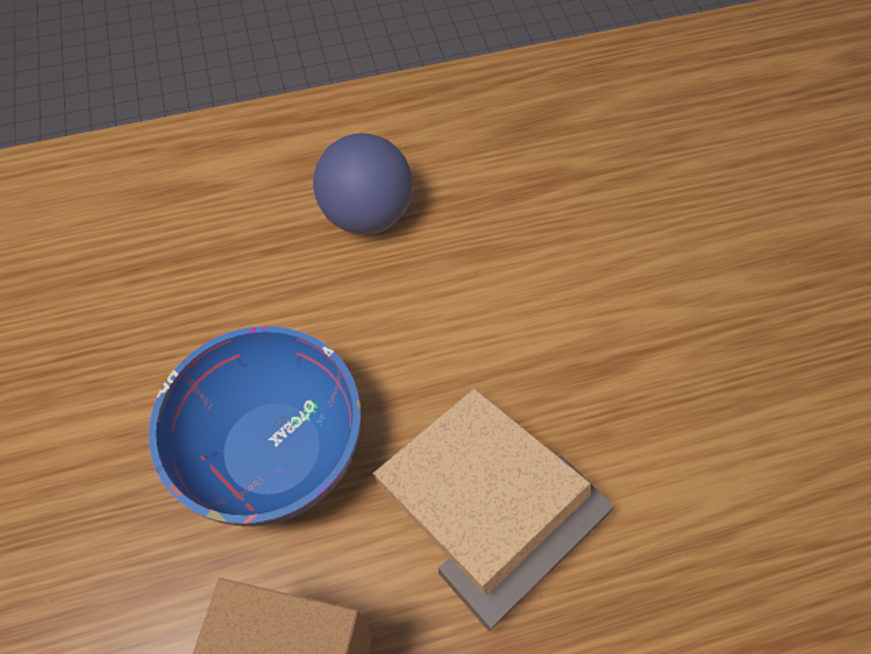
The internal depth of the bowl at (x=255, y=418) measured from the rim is 5 cm.
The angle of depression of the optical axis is 61°.
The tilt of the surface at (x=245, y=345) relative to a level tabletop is 79°.
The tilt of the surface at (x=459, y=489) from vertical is 75°.
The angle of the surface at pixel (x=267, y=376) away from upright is 38°.
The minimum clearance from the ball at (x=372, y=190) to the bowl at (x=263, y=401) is 9 cm.
